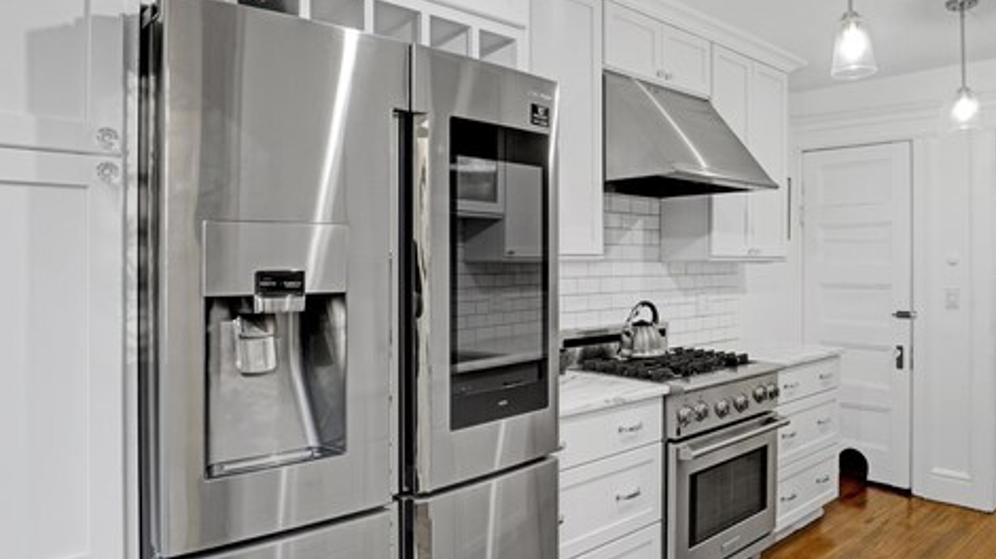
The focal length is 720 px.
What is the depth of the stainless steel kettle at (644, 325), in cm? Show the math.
Edge pixels: (644, 300), (644, 357)
Physical size: about 27.1 cm
Size in pixels = 357 - 300 = 57 px
Distance = focal length * physical size / size in pixels = 720 * 27.1 / 57 = 342.3 cm
